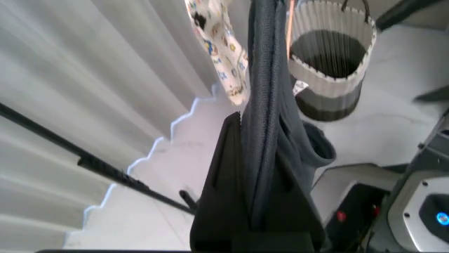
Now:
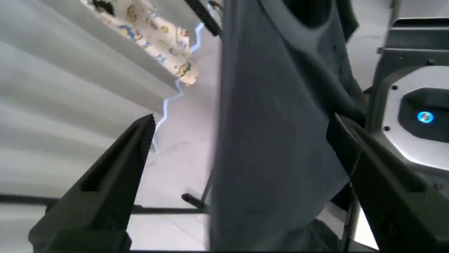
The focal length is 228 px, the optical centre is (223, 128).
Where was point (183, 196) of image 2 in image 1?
[181, 192]
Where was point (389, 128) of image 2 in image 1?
[409, 215]
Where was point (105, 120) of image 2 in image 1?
[139, 97]
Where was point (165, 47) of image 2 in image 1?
[230, 67]
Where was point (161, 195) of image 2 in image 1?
[160, 183]
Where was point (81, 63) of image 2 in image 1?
[141, 41]
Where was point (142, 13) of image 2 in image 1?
[221, 28]
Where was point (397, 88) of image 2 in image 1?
[427, 184]
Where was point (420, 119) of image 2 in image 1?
[438, 218]
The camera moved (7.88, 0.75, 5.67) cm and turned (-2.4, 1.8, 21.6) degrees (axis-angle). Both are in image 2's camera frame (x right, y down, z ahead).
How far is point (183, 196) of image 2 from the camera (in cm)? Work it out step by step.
Same point in image 1: (181, 192)
Lens distortion: small
Corrected for the turn = (181, 192) rotated by (2.4, -1.8, -21.6) degrees = (199, 194)
Parallax in x = 199 − 183 = 16 px
Pixels from centre = 199 − 223 = -24 px
Depth = (focal length × move right − pixels from centre × move ahead) / parallax = (228 × 7.88 − (-24) × 5.67) / 16 = (1796.64 − (-136.08)) / 16 = 1932.72 / 16 = 120.8 cm
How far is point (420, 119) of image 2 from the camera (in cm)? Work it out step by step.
Same point in image 1: (438, 218)
Lens distortion: small
Corrected for the turn = (438, 218) rotated by (2.4, -1.8, -21.6) degrees = (439, 125)
Parallax in x = 439 − 420 = 19 px
Pixels from centre = 439 − 223 = 216 px
Depth = (focal length × move right − pixels from centre × move ahead) / parallax = (228 × 7.88 − 216 × 5.67) / 19 = (1796.64 − 1224.72) / 19 = 571.92 / 19 = 30.1 cm
